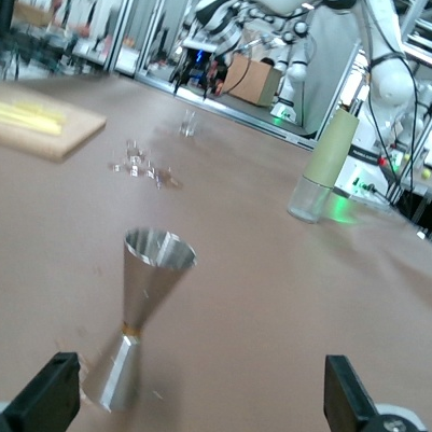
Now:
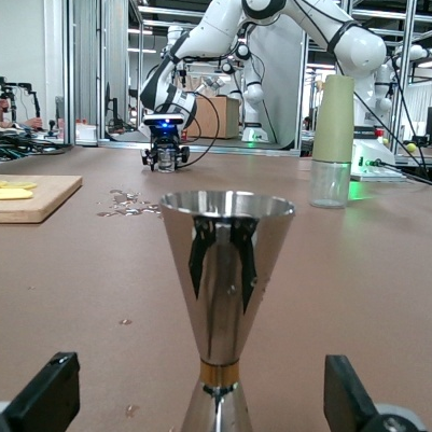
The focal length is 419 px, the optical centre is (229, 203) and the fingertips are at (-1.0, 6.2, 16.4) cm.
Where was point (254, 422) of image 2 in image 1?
[149, 364]
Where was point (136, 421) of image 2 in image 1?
[82, 339]
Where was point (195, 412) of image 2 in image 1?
[114, 345]
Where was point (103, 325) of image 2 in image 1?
[82, 267]
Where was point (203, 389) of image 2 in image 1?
[121, 335]
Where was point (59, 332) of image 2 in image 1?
[51, 263]
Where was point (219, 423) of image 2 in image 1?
[124, 357]
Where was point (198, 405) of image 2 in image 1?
[116, 342]
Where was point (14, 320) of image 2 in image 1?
[24, 245]
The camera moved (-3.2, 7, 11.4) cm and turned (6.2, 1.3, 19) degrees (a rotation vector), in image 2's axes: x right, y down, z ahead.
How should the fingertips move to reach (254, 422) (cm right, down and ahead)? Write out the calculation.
Same point in image 1: (149, 364)
Lens distortion: small
With the camera's turn undone = (149, 364) rotated by (-6.2, -1.3, -19) degrees = (203, 439)
Parallax in x = 203 - 254 = -51 px
Pixels from centre = 203 - 229 = -26 px
Depth = (focal length × move right - pixels from centre × move ahead) / parallax = (419 × (-3.2) - (-26) × 11.4) / (-51) = (-1340.8 - (-296.4)) / (-51) = -1044.4 / (-51) = 20.5 cm
Right of the camera = (x - centre x) × depth / focal length = (254 - 229) × 20.5 / 419 = 1.2 cm
Down from the camera = (y - centre y) × depth / focal length = (422 - 203) × 20.5 / 419 = 10.7 cm
Offset = (right, down, depth) - fingertips = (1.2, 10.7, 20.5) - (-1.0, 6.2, 16.4) = (2.2, 4.5, 4.1) cm
Between the fingers? no
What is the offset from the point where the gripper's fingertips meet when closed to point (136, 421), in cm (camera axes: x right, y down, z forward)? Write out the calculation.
Same point in image 1: (82, 339)
Lens distortion: small, but the shift is too small to rely on once the turn is undone
Depth ≈ 19.7 cm
Right of the camera ≈ -4.4 cm
Down from the camera ≈ 10.4 cm
Offset = (right, down, depth) - fingertips = (-4.4, 10.4, 19.7) - (-1.0, 6.2, 16.4) = (-3.4, 4.2, 3.3) cm
Between the fingers? no
